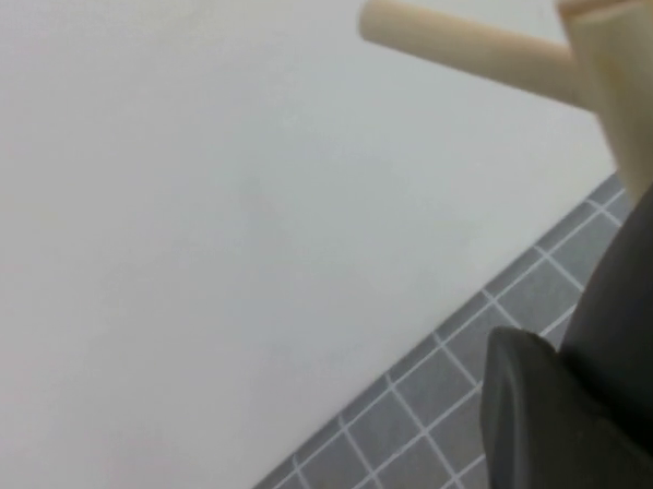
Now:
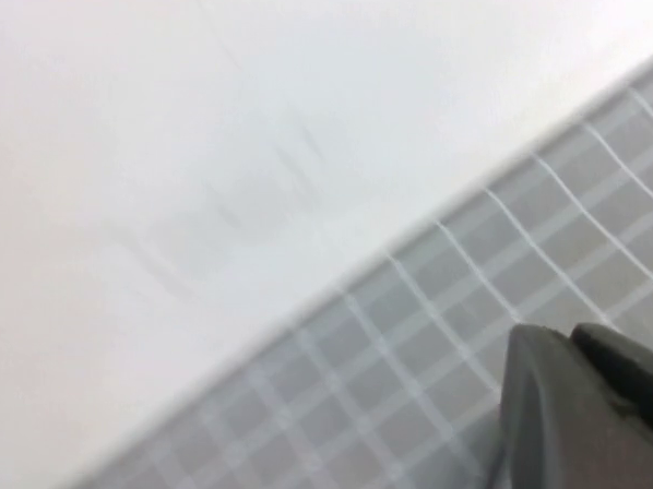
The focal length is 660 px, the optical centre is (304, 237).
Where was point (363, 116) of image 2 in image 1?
out of view
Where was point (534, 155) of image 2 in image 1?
out of view
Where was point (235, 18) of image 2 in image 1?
out of view
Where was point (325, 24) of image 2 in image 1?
out of view
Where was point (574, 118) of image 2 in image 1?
out of view
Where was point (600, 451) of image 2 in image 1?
on the gripper
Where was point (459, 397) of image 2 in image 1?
out of view
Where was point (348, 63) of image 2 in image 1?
out of view
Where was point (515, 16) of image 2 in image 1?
out of view
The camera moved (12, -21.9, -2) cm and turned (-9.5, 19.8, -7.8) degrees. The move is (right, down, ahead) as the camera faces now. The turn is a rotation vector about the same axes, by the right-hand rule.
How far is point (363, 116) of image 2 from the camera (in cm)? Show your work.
Match in image 1: out of view, so can't triangulate
Depth ≈ 47.6 cm
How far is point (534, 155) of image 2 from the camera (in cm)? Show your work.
Match in image 1: out of view, so can't triangulate
Depth ≈ 54.8 cm
